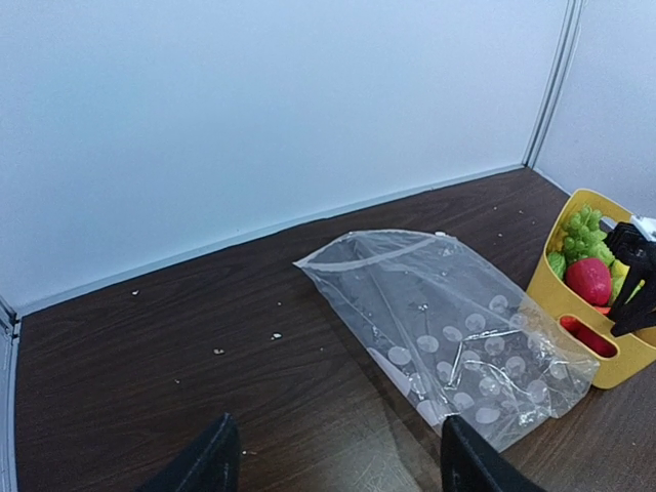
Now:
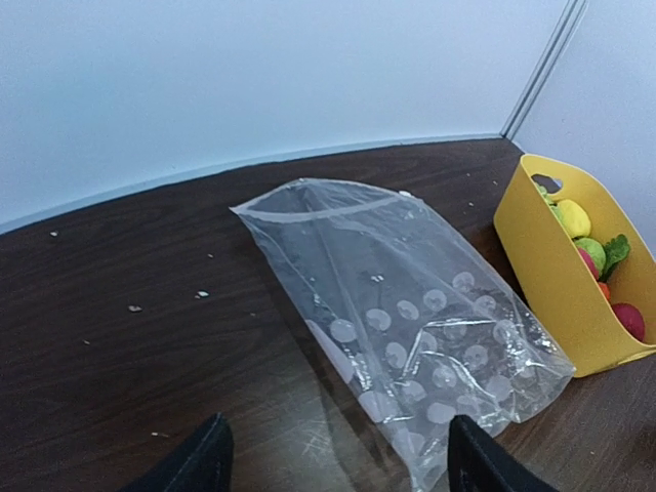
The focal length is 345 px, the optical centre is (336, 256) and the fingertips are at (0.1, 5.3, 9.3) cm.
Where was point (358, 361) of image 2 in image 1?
[414, 377]
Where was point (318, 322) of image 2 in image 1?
[377, 349]
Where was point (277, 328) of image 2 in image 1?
[343, 359]
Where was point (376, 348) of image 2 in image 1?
[428, 367]
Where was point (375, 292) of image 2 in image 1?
[423, 321]
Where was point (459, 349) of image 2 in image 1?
[499, 361]
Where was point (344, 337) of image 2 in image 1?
[401, 360]
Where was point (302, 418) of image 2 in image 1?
[371, 430]
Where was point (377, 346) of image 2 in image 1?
[429, 364]
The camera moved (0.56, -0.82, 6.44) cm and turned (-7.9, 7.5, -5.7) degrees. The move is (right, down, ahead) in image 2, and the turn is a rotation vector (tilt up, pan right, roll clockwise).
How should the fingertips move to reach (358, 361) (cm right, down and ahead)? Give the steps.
Same point in image 1: (414, 377)
Lens distortion: too large to triangulate
Estimated depth ≈ 29.2 cm
Right of the camera ≈ 1.9 cm
Down from the camera ≈ 9.2 cm
From the fingertips = (right, down, depth) - fingertips = (1.9, 9.2, 29.2) - (0.1, 5.3, 9.3) = (1.8, 3.9, 19.9) cm
Is that point where the fingertips would close? no
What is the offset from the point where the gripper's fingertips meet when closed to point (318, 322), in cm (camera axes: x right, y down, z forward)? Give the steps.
Same point in image 1: (377, 349)
Lens distortion: too large to triangulate
Estimated depth ≈ 30.8 cm
Right of the camera = (x - centre x) × depth / focal length = (318 - 336) × 30.8 / 345 = -1.6 cm
Down from the camera = (y - centre y) × depth / focal length = (322 - 256) × 30.8 / 345 = 5.9 cm
From the fingertips = (right, down, depth) - fingertips = (-1.6, 5.9, 30.8) - (0.1, 5.3, 9.3) = (-1.7, 0.6, 21.5) cm
Is that point where the fingertips would close? no
